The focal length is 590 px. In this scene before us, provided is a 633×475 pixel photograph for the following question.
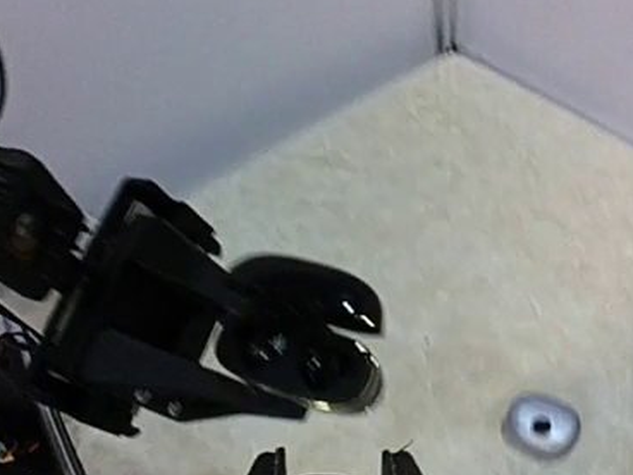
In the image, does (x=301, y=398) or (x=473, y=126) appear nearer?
(x=301, y=398)

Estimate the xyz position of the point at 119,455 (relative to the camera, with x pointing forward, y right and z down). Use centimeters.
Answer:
(49.0, -17.7, 20.0)

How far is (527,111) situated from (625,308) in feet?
1.076

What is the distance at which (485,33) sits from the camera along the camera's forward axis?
80.7cm

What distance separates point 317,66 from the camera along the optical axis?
78.3cm

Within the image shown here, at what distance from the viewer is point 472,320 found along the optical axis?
537mm

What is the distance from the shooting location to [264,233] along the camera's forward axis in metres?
0.655

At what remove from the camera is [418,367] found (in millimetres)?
513

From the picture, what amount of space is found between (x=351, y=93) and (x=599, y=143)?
366mm

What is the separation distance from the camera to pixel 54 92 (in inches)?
23.10

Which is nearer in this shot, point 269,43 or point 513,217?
point 513,217

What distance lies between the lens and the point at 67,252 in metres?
0.186

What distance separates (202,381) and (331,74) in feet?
2.220

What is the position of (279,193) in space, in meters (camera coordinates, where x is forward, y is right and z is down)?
(0.696, -0.044, -0.052)

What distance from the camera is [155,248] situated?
214 mm

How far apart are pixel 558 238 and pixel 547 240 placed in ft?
0.040

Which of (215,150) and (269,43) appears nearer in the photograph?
(269,43)

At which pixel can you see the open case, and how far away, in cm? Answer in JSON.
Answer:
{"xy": [312, 357], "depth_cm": 17.4}
